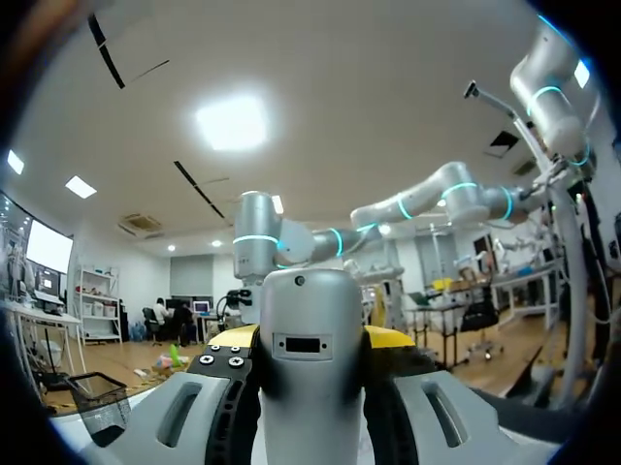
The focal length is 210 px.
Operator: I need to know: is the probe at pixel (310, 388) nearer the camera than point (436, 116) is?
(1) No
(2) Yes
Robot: 2
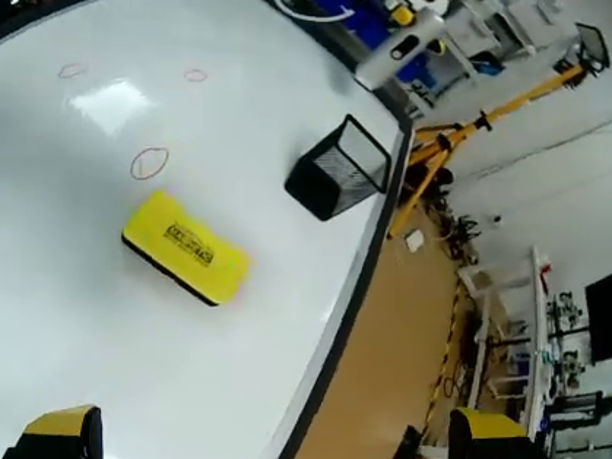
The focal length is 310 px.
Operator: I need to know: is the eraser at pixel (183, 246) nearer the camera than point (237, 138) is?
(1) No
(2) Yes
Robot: 2
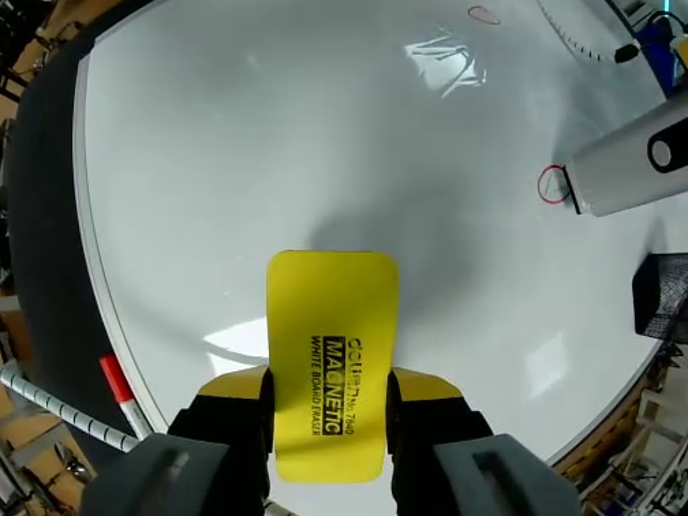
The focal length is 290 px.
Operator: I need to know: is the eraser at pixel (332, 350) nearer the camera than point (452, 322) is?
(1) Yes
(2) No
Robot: 1
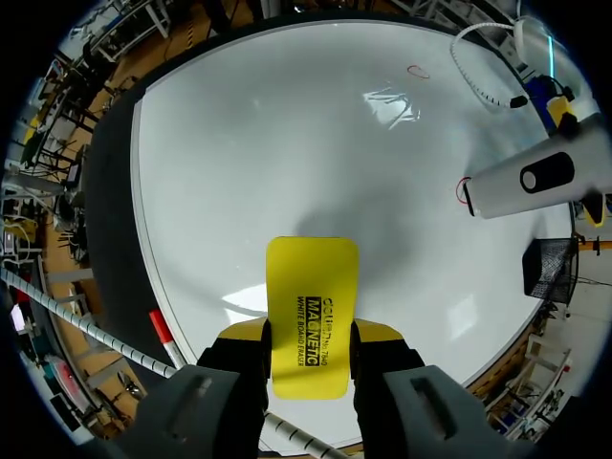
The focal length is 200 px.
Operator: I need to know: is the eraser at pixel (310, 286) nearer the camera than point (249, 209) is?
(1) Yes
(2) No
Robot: 1
